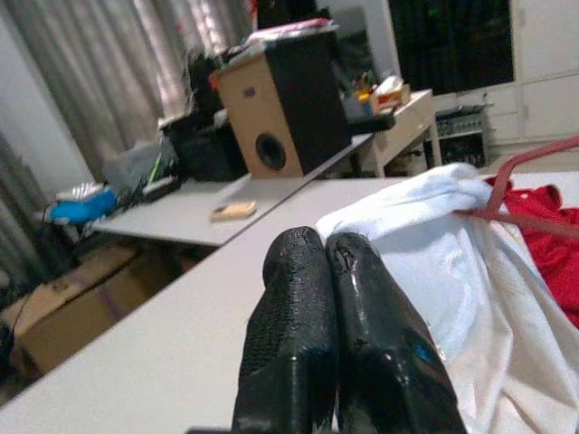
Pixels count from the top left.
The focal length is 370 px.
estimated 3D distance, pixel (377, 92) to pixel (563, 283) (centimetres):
119.4
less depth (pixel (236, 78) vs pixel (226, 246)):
pixel (226, 246)
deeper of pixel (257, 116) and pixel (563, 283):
pixel (257, 116)
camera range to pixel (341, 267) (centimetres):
7.7
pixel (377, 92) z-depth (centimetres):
142.1
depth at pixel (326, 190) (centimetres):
88.8
